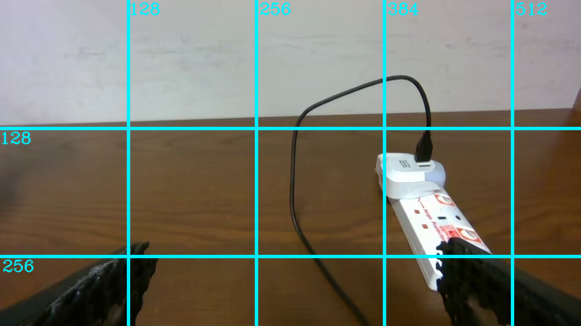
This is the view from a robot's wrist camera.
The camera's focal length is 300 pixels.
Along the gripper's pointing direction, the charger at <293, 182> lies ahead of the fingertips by 28.6 centimeters.
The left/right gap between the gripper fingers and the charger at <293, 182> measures 0.5 centimeters to the right.
